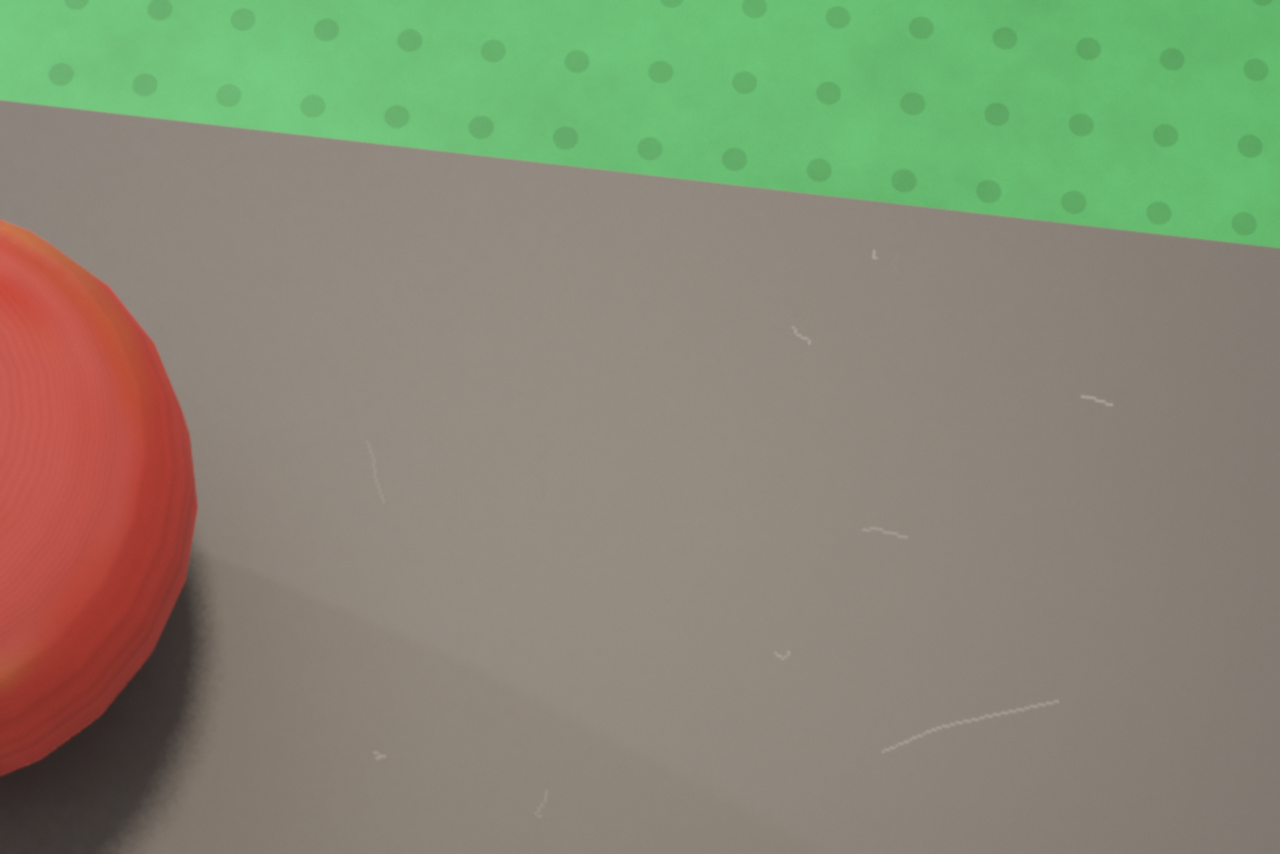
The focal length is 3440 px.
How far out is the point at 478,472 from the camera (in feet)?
1.652

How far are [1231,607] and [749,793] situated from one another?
0.075m

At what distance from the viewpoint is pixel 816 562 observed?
50.0 centimetres

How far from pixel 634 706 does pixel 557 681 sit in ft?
0.038

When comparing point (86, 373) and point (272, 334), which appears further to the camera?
point (272, 334)

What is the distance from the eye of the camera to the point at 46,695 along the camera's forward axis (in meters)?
0.442

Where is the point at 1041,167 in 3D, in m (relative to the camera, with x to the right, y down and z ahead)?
(0.207, -0.134, 1.773)

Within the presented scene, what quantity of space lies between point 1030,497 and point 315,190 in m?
0.116

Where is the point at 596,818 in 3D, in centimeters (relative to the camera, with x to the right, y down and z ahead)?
(-0.6, 5.5, 48.7)

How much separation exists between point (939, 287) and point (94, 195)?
0.127 metres

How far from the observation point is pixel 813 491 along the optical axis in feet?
1.652

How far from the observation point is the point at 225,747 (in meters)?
0.489

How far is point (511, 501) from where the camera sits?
0.502 m

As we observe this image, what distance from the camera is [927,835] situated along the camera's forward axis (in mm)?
487

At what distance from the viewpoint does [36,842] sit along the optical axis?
48.4cm

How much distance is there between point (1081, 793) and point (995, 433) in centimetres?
5.5

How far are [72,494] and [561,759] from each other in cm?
9.0

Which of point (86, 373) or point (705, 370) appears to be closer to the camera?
point (86, 373)

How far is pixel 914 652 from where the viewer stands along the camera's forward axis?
49.6 centimetres

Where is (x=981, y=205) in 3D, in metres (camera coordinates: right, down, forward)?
(0.175, -0.114, 1.765)

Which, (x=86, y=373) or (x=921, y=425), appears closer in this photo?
(x=86, y=373)
